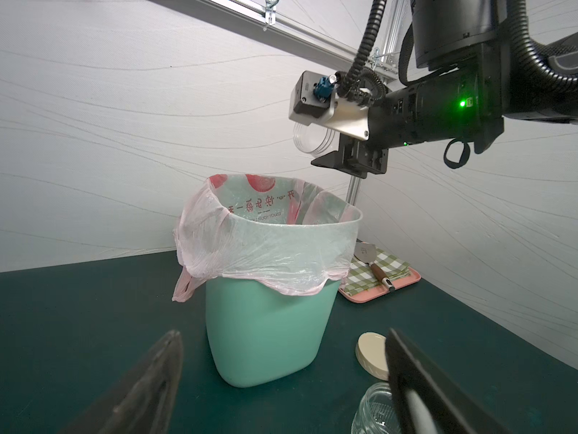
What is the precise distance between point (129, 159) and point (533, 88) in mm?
630

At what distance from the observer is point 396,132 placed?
0.240m

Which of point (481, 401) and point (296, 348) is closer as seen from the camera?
point (296, 348)

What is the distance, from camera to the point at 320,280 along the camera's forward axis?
29.5 centimetres

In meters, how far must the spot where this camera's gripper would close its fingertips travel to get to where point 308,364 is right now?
0.364

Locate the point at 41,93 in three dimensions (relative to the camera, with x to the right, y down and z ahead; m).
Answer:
(-0.432, -0.201, 0.406)

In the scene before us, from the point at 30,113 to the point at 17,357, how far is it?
0.368 metres

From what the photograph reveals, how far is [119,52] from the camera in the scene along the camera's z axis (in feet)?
1.451

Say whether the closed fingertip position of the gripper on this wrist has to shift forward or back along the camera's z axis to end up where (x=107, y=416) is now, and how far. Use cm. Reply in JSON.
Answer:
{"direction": "back", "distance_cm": 3.8}

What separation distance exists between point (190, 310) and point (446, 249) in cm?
72.4

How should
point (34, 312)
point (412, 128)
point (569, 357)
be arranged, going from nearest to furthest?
point (412, 128) → point (34, 312) → point (569, 357)

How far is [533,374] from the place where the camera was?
0.493 metres

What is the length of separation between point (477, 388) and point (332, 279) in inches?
14.56

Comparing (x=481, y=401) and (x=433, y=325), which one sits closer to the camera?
(x=481, y=401)

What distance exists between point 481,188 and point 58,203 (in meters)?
1.009

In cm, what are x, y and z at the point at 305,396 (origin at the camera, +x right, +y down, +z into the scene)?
(2.4, 25.2, 37.2)

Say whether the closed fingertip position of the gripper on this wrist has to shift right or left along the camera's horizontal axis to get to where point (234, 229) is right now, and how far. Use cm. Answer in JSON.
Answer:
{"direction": "left", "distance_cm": 5.7}

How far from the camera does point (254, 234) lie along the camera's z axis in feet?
0.859

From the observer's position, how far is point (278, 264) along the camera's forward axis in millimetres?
278

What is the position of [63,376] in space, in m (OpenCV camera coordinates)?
(-0.310, 0.205, 0.331)

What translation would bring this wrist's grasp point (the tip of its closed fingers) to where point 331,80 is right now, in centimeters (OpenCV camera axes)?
(3.8, -15.6, 10.7)

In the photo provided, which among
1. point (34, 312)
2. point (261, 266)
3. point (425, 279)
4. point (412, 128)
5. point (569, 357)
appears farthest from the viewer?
point (425, 279)

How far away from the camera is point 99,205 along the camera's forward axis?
0.524 m

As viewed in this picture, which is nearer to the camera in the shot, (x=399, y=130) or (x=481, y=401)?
(x=399, y=130)

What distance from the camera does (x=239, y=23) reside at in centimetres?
53.7

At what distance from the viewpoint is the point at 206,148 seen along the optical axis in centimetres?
60.8

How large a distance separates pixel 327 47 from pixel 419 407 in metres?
0.742
